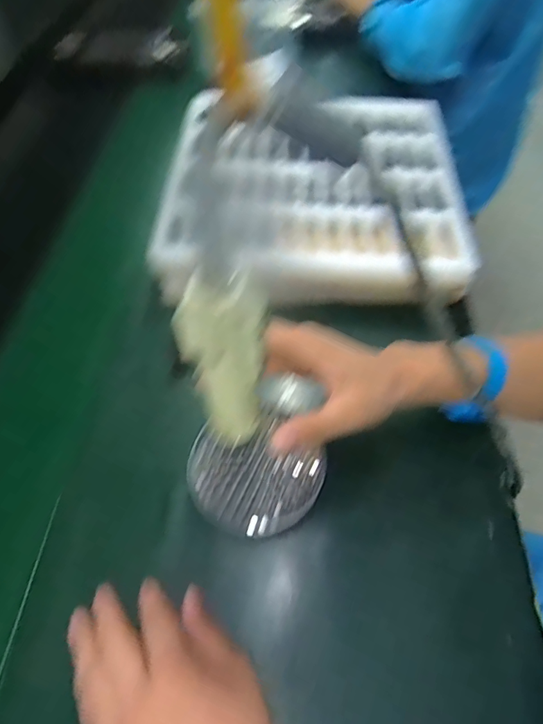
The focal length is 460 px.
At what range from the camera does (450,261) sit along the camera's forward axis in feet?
1.597

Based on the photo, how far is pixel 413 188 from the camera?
553 mm

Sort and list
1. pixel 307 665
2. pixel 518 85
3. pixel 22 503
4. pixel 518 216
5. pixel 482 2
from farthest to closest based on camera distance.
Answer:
pixel 518 216 > pixel 518 85 > pixel 482 2 > pixel 22 503 > pixel 307 665

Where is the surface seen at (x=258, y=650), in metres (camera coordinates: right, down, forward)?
(-0.010, 0.229, 0.369)

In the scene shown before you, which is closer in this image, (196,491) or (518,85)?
(196,491)

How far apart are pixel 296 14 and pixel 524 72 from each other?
442mm

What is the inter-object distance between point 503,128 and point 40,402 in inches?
40.59

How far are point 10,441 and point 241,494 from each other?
0.252 meters

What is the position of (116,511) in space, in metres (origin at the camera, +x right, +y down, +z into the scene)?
(-0.132, 0.128, 0.395)

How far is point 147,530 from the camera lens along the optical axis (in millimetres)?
397

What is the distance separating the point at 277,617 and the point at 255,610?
19mm

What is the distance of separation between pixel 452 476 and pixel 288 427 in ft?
0.626

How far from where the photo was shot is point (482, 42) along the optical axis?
2.781 ft

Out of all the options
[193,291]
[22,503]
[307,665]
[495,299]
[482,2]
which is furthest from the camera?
[495,299]

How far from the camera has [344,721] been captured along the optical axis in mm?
342

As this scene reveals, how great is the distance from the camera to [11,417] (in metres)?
0.476

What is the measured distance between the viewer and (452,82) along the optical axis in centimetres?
86.7

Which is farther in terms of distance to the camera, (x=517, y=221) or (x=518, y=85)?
(x=517, y=221)

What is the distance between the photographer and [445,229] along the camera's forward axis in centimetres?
50.6

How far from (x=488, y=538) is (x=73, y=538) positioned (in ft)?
1.136

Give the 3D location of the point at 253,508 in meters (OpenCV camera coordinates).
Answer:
(-0.015, 0.121, 0.383)

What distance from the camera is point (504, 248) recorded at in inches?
44.45
